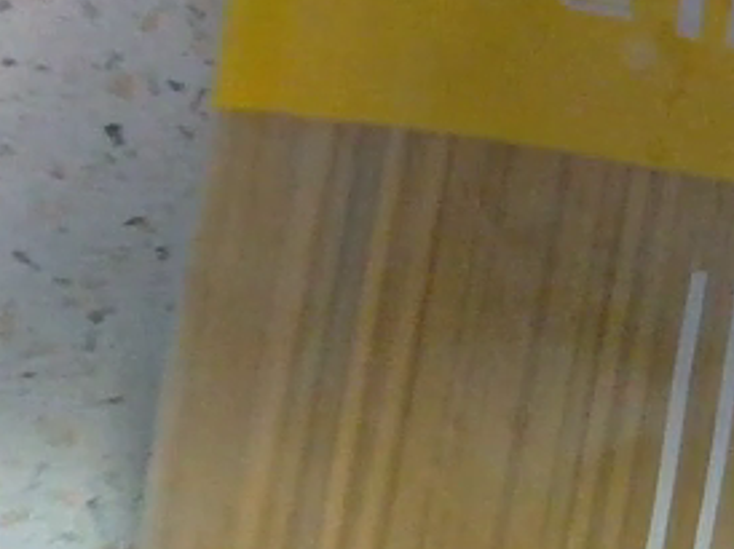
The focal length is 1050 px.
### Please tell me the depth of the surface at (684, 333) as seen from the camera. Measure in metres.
roughly 0.121 m

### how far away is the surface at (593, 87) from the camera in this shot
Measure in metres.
roughly 0.118 m

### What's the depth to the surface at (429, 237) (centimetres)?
roughly 11.9 cm

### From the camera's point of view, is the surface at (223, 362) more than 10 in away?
no

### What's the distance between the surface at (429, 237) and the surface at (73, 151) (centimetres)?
roughly 5.4 cm

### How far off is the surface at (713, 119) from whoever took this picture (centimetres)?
roughly 11.9 cm

